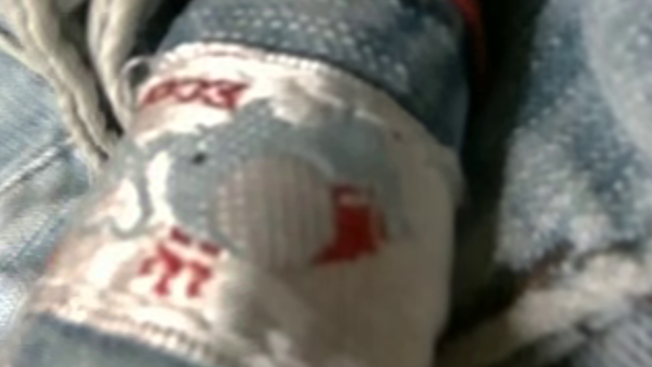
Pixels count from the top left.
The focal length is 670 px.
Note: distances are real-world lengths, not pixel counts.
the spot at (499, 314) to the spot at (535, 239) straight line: 1.0 cm.
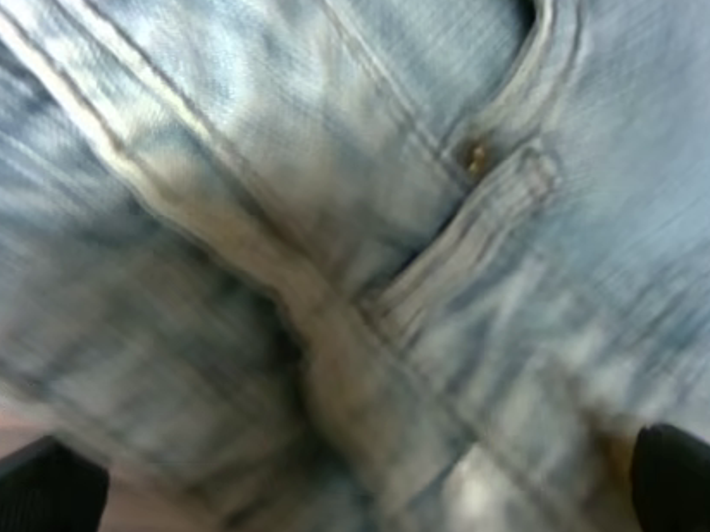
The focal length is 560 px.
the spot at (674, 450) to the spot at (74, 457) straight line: 9.0 cm.
